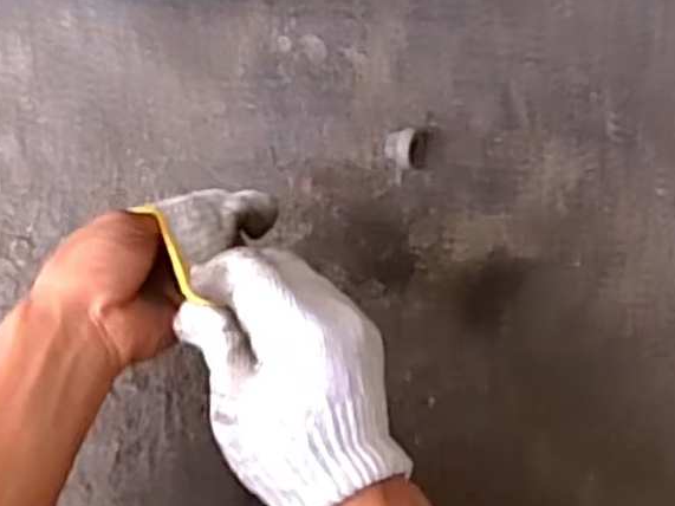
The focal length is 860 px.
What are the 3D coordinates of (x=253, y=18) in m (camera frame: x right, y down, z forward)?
(-0.069, -0.195, 0.703)

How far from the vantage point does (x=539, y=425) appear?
67.2 centimetres

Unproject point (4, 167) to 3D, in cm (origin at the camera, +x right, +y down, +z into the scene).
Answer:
(-26.4, -7.1, 71.0)

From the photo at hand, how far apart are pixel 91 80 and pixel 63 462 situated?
0.389 metres

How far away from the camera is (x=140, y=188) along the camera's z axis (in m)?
0.697

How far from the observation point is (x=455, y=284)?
0.681 meters

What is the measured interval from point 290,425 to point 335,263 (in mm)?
295

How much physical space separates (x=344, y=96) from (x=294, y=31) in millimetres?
68

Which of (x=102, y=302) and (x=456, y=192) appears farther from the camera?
(x=456, y=192)

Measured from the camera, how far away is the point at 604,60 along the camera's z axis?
2.246 ft

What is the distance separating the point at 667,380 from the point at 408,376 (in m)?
0.199

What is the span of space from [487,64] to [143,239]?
34.6 cm

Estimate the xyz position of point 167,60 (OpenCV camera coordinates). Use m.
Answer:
(-0.138, -0.158, 0.704)

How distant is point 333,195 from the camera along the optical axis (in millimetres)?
686

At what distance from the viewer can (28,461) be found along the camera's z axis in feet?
1.258

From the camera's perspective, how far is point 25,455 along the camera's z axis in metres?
0.383

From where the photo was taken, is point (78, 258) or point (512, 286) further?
point (512, 286)

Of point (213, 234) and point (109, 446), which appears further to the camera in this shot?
point (109, 446)

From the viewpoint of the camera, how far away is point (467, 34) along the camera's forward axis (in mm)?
692

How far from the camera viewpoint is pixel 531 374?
0.676 metres

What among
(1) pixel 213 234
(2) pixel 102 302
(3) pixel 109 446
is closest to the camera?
(2) pixel 102 302

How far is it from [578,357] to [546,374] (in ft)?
0.092

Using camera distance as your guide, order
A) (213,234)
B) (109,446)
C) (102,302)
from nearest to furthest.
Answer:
(102,302), (213,234), (109,446)
